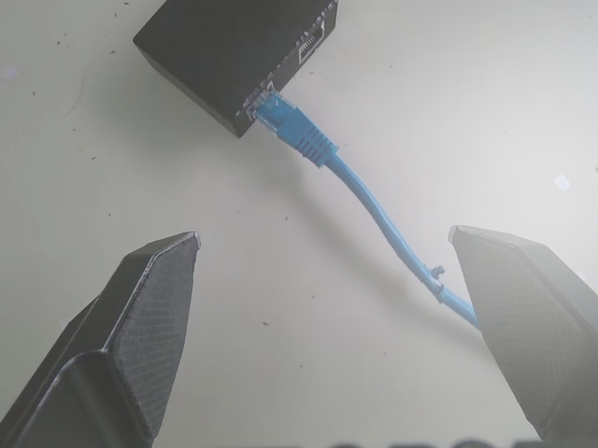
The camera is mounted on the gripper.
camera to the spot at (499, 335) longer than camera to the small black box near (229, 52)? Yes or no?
no

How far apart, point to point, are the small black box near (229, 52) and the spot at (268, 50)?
1.4 cm

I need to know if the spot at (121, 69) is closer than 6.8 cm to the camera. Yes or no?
no

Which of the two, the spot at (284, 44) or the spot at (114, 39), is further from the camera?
the spot at (114, 39)

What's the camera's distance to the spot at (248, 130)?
14.7 cm

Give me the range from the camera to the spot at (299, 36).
13.1 cm

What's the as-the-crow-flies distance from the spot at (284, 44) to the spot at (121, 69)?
7.1 cm

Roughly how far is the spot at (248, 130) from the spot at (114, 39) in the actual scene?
6.9 cm

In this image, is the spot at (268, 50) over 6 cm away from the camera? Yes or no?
yes

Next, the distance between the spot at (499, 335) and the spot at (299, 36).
11.3 cm

